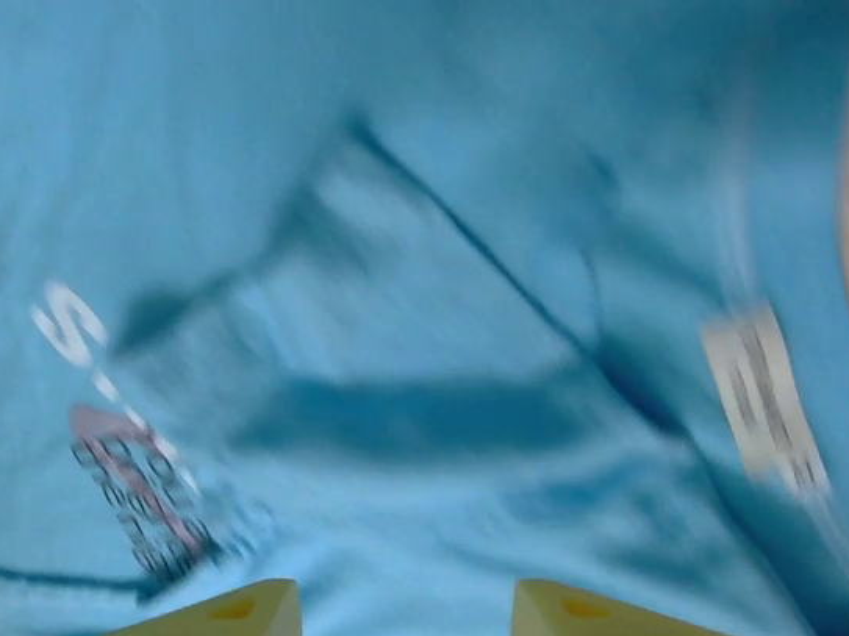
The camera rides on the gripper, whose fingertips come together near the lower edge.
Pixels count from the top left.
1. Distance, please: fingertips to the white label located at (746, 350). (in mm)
around 107 mm
